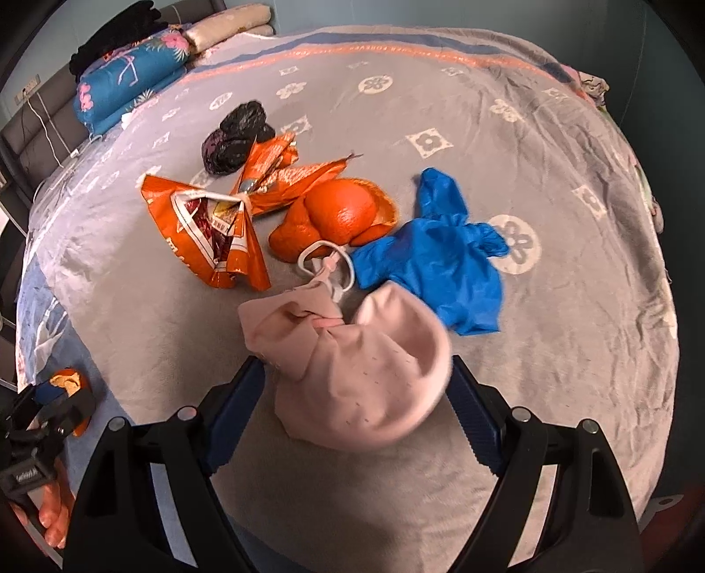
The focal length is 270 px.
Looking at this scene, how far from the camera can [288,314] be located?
0.363 ft

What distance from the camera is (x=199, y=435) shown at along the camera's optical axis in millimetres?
65

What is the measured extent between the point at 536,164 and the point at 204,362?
0.300 meters

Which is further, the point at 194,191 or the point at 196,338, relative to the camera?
the point at 196,338

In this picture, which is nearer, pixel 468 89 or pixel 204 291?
pixel 204 291

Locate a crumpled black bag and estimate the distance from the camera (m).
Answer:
[238, 137], 0.204 m

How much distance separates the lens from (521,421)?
0.065 metres

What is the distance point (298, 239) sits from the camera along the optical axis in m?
0.149

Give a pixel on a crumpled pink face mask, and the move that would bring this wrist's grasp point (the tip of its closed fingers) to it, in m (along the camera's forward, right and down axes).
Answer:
[352, 375], offset (-0.031, -0.002, -0.003)

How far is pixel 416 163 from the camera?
20.1cm

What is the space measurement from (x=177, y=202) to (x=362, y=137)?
17.5 cm

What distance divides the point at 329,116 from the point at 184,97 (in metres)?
0.469

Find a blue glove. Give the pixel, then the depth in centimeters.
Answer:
(445,256), 12.9 centimeters

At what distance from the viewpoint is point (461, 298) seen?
0.118 metres

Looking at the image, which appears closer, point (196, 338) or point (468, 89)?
point (196, 338)

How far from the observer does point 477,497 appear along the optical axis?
88 mm

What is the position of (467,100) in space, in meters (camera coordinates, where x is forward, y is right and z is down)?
(0.233, 0.128, -0.209)

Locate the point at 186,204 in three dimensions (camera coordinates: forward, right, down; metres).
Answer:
(0.125, -0.094, -0.045)

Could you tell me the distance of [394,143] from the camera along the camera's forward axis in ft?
0.710

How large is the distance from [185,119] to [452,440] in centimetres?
56.6
